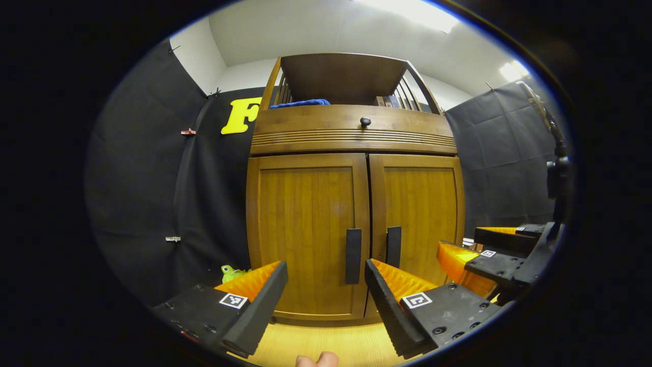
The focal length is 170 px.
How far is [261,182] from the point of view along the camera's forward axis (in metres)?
0.365

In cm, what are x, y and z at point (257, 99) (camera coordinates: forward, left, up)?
(89.1, 45.5, 65.8)

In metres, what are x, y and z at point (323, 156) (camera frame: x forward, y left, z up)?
(0.369, 0.004, 0.077)

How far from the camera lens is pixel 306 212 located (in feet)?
1.179

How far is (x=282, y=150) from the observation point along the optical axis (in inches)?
14.73

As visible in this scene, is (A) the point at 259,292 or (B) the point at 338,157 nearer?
(A) the point at 259,292

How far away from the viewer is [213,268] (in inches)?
27.89

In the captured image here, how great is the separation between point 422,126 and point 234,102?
44.73 inches

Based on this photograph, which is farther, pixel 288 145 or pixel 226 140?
pixel 226 140

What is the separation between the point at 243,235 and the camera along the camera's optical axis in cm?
78.8

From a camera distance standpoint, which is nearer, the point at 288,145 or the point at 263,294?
the point at 263,294

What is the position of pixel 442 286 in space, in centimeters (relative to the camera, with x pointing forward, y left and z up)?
(6.4, -7.6, -7.4)

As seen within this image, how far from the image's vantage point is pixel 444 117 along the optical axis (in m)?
0.375

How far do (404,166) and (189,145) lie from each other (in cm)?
113.0

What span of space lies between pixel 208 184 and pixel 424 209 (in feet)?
3.330

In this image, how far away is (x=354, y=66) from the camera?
1.826ft

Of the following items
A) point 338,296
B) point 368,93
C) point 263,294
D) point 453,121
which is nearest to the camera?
point 263,294

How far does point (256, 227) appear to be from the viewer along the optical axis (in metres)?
0.346

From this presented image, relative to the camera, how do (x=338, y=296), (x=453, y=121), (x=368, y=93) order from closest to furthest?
(x=338, y=296), (x=368, y=93), (x=453, y=121)

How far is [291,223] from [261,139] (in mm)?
247

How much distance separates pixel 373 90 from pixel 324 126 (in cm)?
61.7

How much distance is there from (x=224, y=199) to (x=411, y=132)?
92.7cm

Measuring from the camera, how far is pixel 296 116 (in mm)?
394
